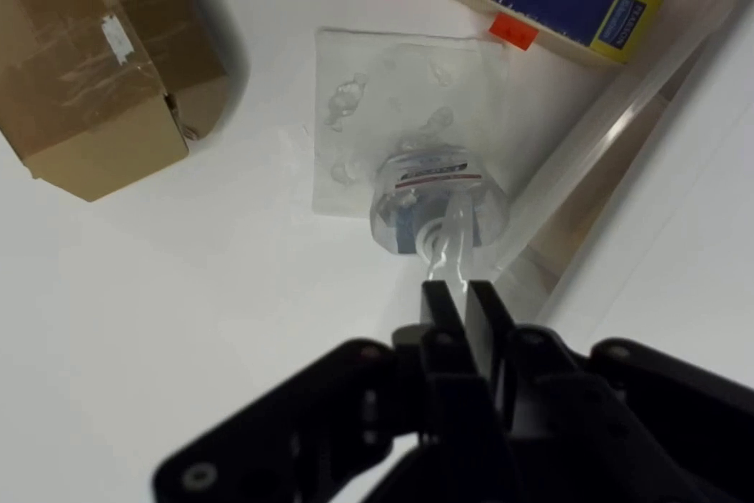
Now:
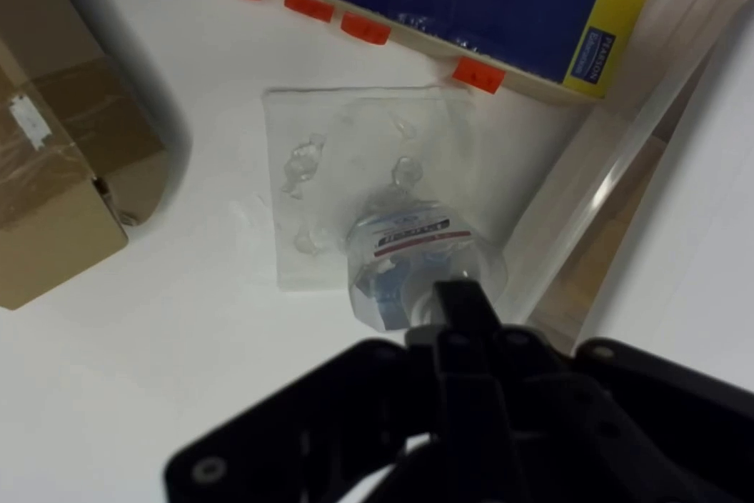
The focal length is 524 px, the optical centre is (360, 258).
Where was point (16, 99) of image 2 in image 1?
[106, 18]
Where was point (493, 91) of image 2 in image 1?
[525, 47]
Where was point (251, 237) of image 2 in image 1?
[293, 162]
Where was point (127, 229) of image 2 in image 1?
[189, 142]
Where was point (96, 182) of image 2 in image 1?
[166, 98]
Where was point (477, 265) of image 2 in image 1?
[486, 205]
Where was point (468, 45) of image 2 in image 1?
[504, 1]
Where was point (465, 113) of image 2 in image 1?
[499, 67]
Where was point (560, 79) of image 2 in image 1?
[587, 42]
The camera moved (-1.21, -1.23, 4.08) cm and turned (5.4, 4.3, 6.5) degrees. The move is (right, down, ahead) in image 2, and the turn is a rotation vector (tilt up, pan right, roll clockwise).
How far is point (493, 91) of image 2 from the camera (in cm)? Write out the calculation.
In image 1: (525, 47)
Lens distortion: small
Corrected for the turn = (525, 47) rotated by (-5.4, -4.3, -6.5) degrees = (457, 92)
Disparity in x = 457 - 493 = -36 px
Pixels from centre = 457 - 360 = 97 px
Depth = (focal length * move right - pixels from centre * move ahead) / disparity = (524 * (-1.21) - 97 * 4.08) / (-36) = (-634.04 - 395.76) / (-36) = -1029.8 / (-36) = 28.6 cm
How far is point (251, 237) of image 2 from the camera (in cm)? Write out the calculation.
In image 1: (293, 162)
Lens distortion: small
Corrected for the turn = (293, 162) rotated by (-5.4, -4.3, -6.5) degrees = (246, 222)
Disparity in y = 222 - 237 = -15 px
Pixels from centre = 222 - 258 = -36 px
Depth = (focal length * move down - pixels from centre * move ahead) / disparity = (524 * (-1.23) - (-36) * 4.08) / (-15) = (-644.52 - (-146.88)) / (-15) = -497.64 / (-15) = 33.2 cm
